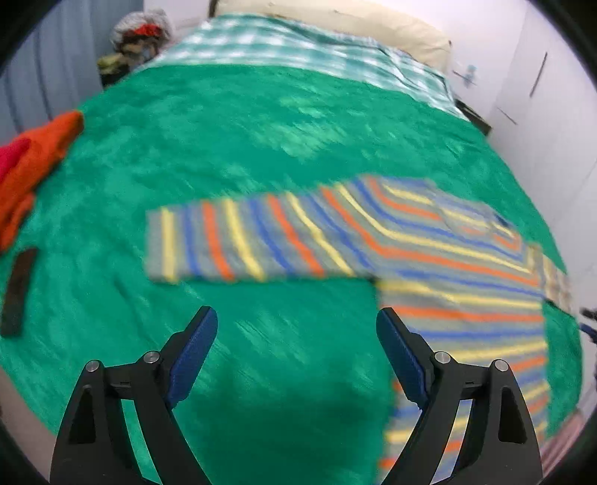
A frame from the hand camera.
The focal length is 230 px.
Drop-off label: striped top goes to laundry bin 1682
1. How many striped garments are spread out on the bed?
There is one striped garment on the bed.
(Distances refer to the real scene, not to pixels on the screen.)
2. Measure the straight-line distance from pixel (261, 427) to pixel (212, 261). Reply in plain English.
In the real scene, pixel (261, 427) and pixel (212, 261) are separated by 0.158 metres, point to point.
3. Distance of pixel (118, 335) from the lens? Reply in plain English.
Relative to the camera, pixel (118, 335) sits at a depth of 0.156 metres.
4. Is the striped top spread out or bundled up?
It is spread out flat, with a sleeve stretched to the side.
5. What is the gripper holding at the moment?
Nothing, its jaws are empty.
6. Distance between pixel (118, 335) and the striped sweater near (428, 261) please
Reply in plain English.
Measured in 3D, the distance from pixel (118, 335) to the striped sweater near (428, 261) is 0.350 metres.
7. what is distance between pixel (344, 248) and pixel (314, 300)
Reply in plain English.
The distance from pixel (344, 248) to pixel (314, 300) is 0.069 metres.
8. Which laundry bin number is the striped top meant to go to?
The striped top should go to laundry bin 1682.
